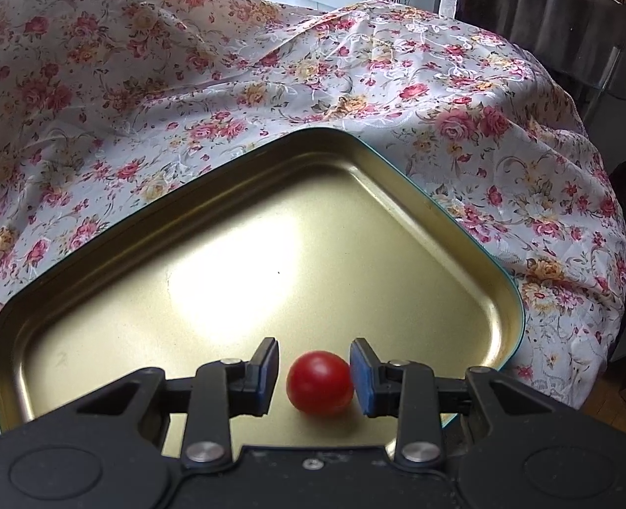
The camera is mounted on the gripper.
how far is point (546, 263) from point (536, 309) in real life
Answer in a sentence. From point (536, 309) to point (546, 263) it is 3.4 centimeters.
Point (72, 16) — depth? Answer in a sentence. Point (72, 16) has a depth from the camera of 25.8 centimeters.
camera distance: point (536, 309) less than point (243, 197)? Yes
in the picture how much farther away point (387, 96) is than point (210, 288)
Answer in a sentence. With point (210, 288) set to zero depth, point (387, 96) sits at 8.6 centimeters.
